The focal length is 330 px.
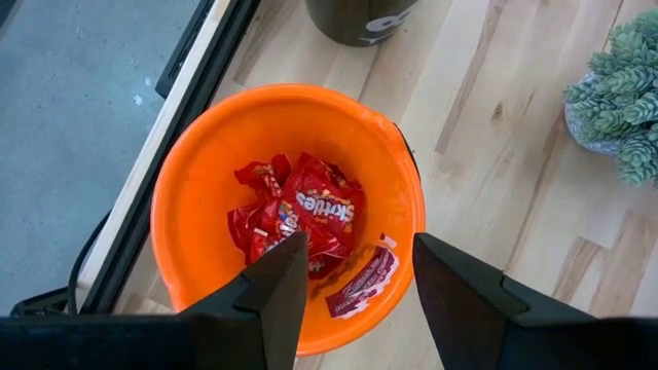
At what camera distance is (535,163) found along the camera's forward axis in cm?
35.3

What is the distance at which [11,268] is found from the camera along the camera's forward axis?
109.6 centimetres

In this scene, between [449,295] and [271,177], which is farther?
[271,177]

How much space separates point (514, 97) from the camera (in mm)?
355

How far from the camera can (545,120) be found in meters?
0.356

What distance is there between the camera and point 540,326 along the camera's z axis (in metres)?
0.052

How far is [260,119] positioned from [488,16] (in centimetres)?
29.1

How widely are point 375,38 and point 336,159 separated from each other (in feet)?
0.455

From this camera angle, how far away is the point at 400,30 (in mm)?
351

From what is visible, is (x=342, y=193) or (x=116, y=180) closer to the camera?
(x=342, y=193)

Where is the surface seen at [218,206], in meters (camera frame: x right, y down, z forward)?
(-0.091, 0.014, 0.265)

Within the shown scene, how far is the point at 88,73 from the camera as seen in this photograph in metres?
1.133

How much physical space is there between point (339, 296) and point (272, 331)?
190 mm

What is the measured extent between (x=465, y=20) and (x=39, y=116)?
1.372m

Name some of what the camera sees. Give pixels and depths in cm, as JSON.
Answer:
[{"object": "orange basket", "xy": [195, 175], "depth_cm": 22.2}]

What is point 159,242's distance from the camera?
19.8 centimetres

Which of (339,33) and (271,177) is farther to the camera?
(339,33)

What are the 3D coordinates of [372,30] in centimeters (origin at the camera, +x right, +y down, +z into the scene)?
(3.7, -14.2, 29.8)
